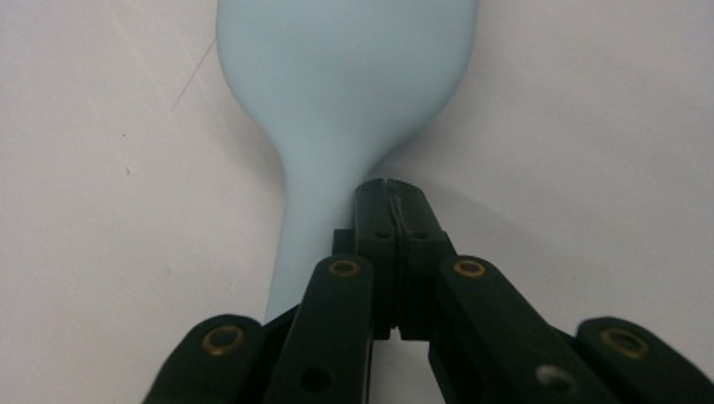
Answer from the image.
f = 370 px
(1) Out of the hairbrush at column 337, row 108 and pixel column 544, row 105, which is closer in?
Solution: the hairbrush at column 337, row 108
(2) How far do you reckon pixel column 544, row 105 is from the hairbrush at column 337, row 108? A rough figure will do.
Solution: ~8 cm
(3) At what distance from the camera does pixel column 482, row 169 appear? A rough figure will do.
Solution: ~12 cm
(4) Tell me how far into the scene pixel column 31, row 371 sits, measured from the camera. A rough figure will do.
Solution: ~13 cm
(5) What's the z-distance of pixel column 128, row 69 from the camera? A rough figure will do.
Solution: ~14 cm
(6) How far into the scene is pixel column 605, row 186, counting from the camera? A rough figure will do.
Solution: ~12 cm
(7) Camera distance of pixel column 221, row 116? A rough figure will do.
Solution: ~13 cm
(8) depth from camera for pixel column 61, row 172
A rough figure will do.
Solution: ~14 cm
